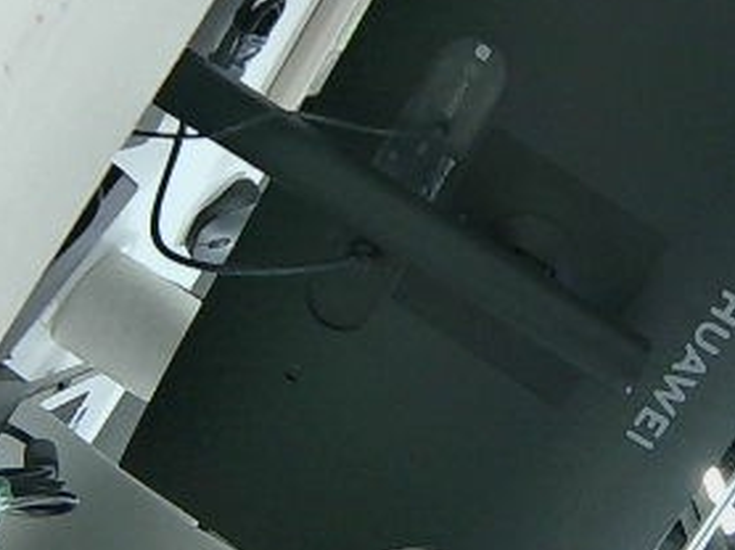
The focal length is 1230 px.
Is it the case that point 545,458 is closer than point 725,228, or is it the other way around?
point 725,228

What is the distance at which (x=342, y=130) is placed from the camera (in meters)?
0.72

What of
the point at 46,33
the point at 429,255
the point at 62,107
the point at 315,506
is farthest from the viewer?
the point at 315,506

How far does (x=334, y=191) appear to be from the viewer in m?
0.63

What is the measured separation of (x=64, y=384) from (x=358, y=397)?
1.097 ft

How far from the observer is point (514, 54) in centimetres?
68.6

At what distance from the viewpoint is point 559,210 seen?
690mm

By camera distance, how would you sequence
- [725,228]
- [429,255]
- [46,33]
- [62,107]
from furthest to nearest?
[725,228]
[429,255]
[62,107]
[46,33]

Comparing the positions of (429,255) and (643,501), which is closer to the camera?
(429,255)

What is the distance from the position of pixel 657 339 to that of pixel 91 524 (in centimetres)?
42.4

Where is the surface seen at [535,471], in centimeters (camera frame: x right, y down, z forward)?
(10.0, 11.7, 72.3)

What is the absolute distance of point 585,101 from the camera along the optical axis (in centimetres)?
67.8

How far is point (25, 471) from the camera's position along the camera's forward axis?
29.45 inches

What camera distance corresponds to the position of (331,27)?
1.00 meters

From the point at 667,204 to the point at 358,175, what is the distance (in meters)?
0.18

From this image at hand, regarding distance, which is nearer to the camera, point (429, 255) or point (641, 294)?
point (429, 255)

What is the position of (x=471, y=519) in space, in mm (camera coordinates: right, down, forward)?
(63, 148, 741)

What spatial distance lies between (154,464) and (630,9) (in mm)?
408

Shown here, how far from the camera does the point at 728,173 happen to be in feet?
2.17

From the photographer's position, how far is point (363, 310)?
73.3 cm

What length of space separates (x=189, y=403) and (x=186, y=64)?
242mm

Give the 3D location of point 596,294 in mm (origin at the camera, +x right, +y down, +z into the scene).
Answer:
(130, 11, 692)

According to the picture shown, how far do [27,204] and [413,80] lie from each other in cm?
27.8
